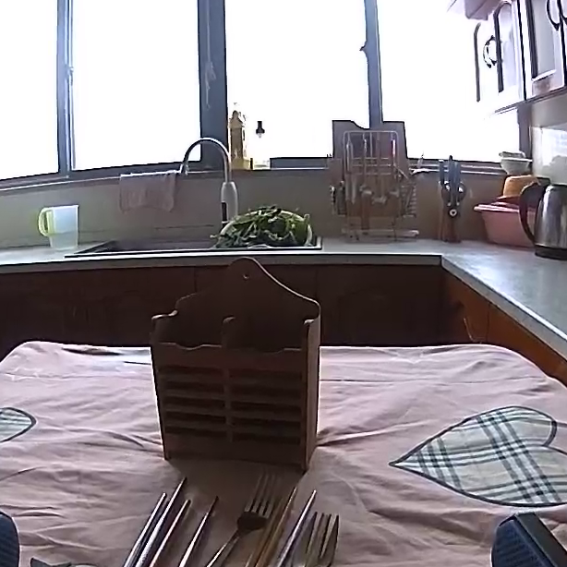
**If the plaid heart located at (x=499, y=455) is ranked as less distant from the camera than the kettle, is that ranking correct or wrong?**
Correct.

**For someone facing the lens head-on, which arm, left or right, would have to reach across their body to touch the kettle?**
Right.

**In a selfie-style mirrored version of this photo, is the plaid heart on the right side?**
No.

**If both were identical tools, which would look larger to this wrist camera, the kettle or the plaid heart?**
The plaid heart.

